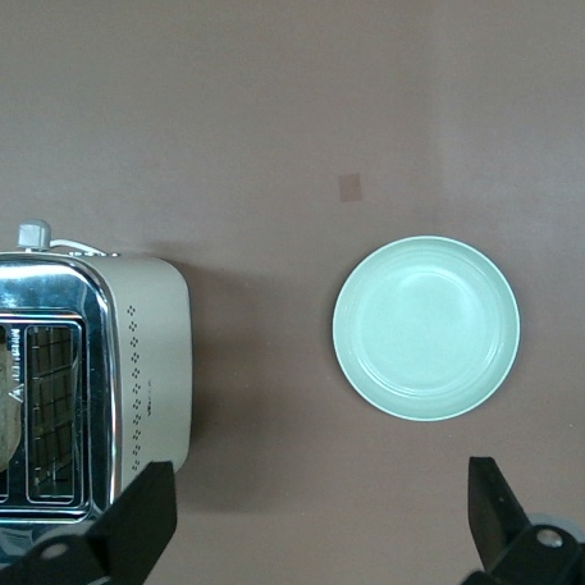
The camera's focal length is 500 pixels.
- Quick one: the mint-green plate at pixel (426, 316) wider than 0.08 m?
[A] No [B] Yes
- B
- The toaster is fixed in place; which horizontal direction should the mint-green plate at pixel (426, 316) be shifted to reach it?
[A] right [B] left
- B
